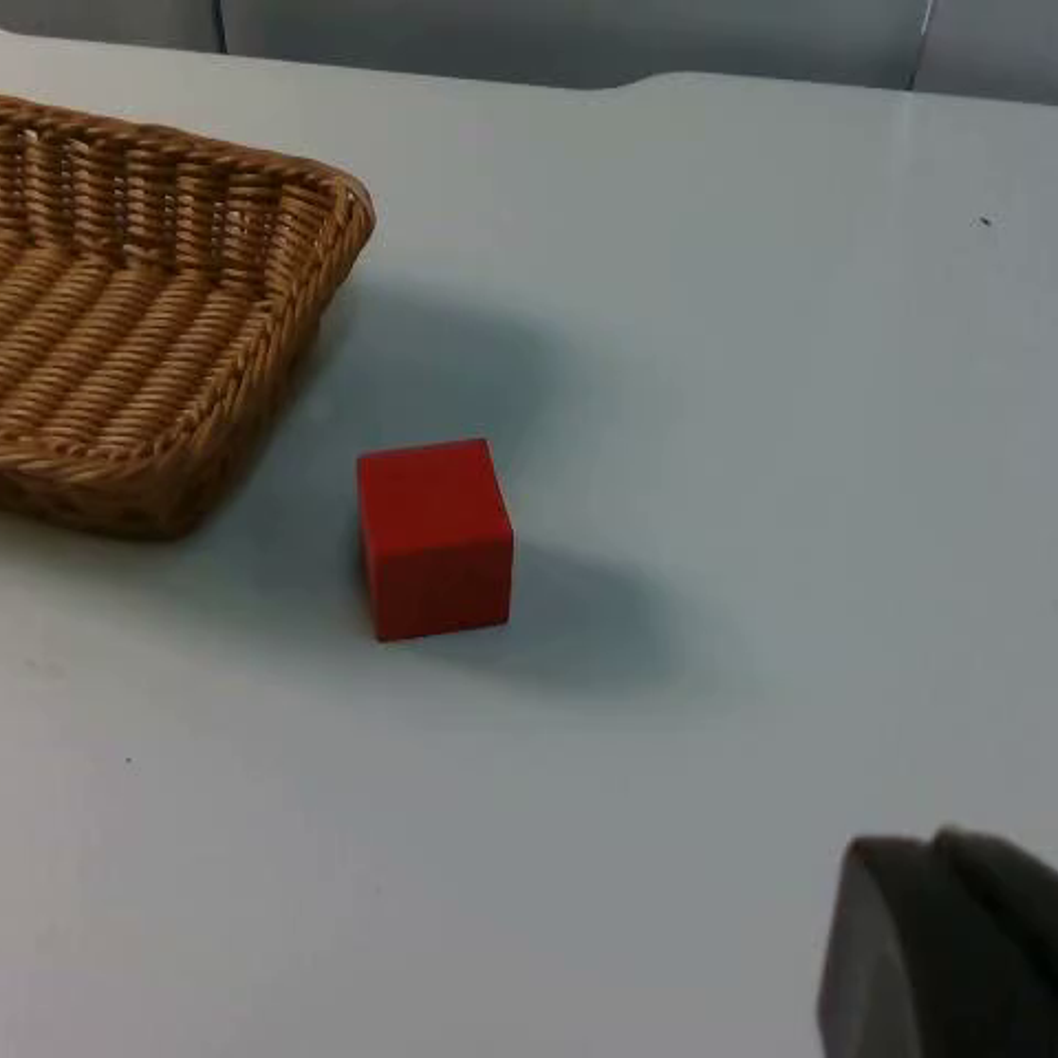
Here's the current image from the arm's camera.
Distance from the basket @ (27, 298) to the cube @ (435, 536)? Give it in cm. 27.3cm
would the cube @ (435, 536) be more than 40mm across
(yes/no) Yes
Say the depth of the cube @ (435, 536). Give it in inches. 18.0in
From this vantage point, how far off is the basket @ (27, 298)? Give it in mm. 621mm
